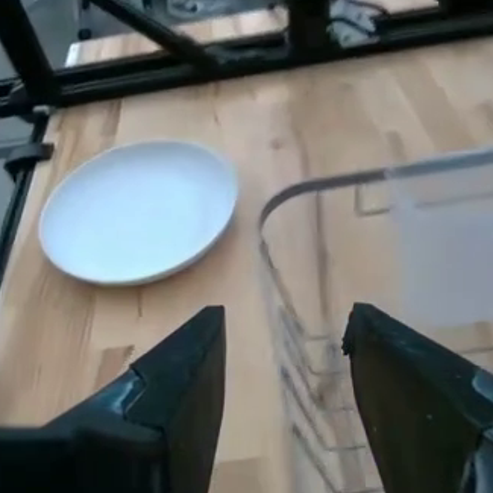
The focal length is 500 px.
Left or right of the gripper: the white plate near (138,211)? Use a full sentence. Aligning the TCP with the white plate near (138,211) requires a shift to the left.
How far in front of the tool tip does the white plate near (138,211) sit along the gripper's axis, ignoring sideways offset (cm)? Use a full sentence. Depth-wise, along the approach, the white plate near (138,211) lies in front of the fingers by 38.7 cm.
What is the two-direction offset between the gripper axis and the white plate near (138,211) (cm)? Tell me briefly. It's 11.6 cm left and 8.7 cm down.
